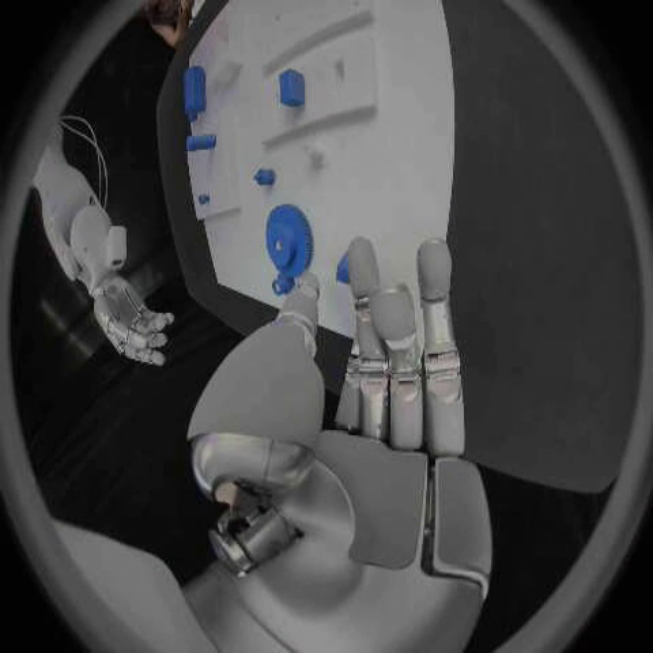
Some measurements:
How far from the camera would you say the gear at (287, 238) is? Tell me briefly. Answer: 17 cm, roughly.
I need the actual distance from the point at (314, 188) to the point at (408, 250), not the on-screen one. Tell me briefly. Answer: About 9 cm.
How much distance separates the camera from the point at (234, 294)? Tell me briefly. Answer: About 33 cm from the camera.
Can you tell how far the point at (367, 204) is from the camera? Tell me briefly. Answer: About 13 cm.
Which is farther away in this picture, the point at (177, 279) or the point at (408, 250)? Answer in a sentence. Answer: My answer is the point at (177, 279).
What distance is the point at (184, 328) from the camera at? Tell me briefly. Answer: 109 cm or so.
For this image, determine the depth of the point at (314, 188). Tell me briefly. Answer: Roughly 15 cm.
